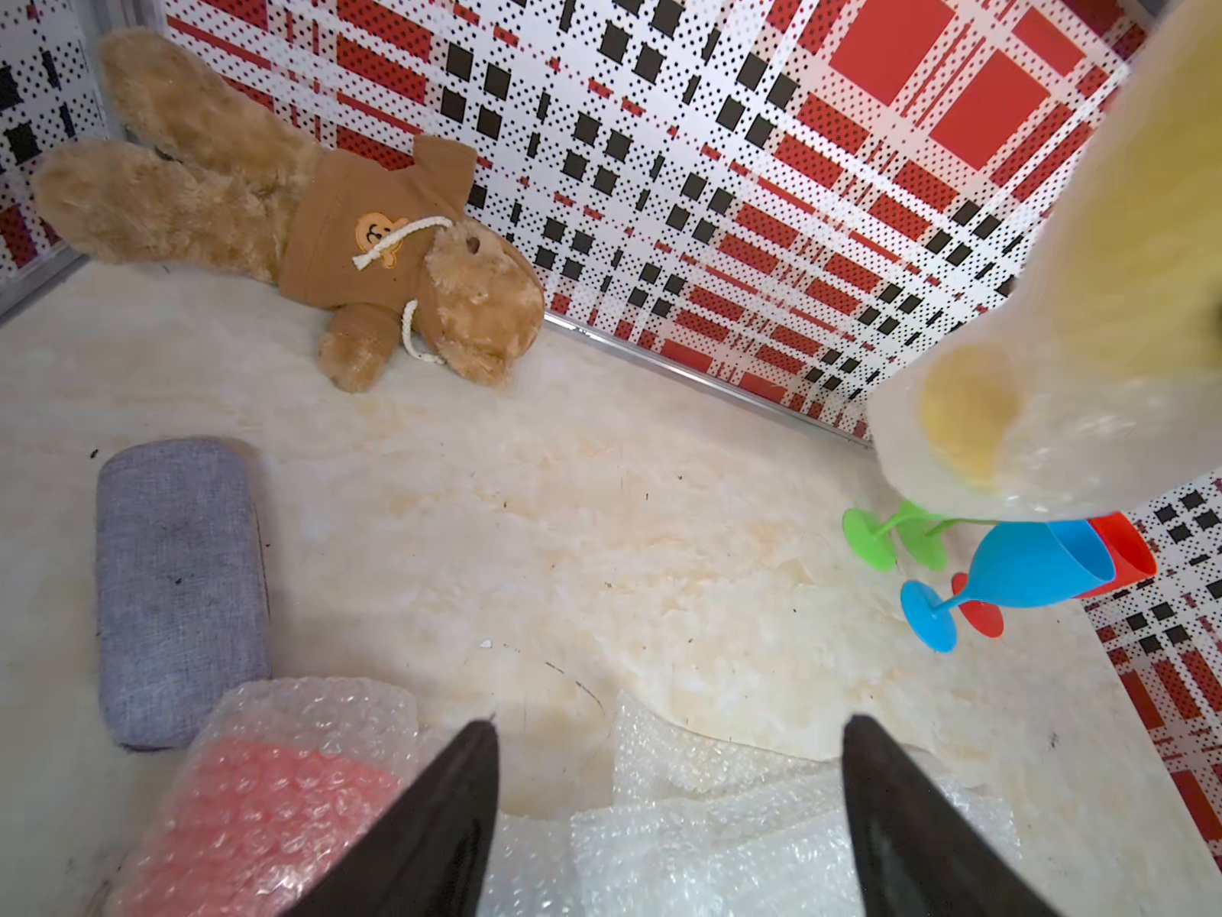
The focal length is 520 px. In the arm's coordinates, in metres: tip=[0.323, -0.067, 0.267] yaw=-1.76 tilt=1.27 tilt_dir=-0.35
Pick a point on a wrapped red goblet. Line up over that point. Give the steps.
Wrapped red goblet: pixel (269, 794)
Spot straight below the gripper: (441, 892)
Offset right in the image: about -0.081 m
Offset up in the image: about 0.017 m
Image right, in the arm's axes = (cos(yaw), sin(yaw)) = (cos(-1.76), sin(-1.76)) = (-0.188, -0.982)
Image up, in the arm's axes = (-sin(yaw), cos(yaw)) = (0.982, -0.188)
Move = offset right * image right + offset up * image up = -0.081 * (-0.188, -0.982) + 0.017 * (0.982, -0.188) = (0.032, 0.076) m
New position = tip + move = (0.323, -0.067) + (0.032, 0.076) = (0.355, 0.009) m
Length of the move = sqrt(0.032^2 + 0.076^2) = 0.082 m
Lined up before the move (within 0.02 m)? 0.082 >= 0.02, so no
